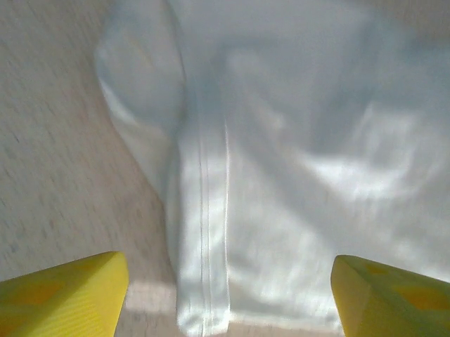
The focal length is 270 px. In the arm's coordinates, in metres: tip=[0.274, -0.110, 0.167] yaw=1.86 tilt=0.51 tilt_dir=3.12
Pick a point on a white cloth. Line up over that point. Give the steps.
White cloth: at (302, 154)
Going straight down, the gripper lands at: (200, 208)
Error right in the image ≈ 0.097 m
Error up in the image ≈ 0.050 m
Image right, in the arm's axes = (cos(yaw), sin(yaw)) = (cos(1.86), sin(1.86)) = (-0.285, 0.958)
Image up, in the arm's axes = (-sin(yaw), cos(yaw)) = (-0.958, -0.285)
Move = error right × image right + error up × image up = 0.097 × (-0.285, 0.958) + 0.050 × (-0.958, -0.285) = (-0.076, 0.079) m
New position = tip + move = (0.274, -0.110) + (-0.076, 0.079) = (0.198, -0.031) m
Length of the move = √((-0.076)² + 0.079²) = 0.110 m
Lined up already (within 0.02 m)? 0.110 ≥ 0.02, so no
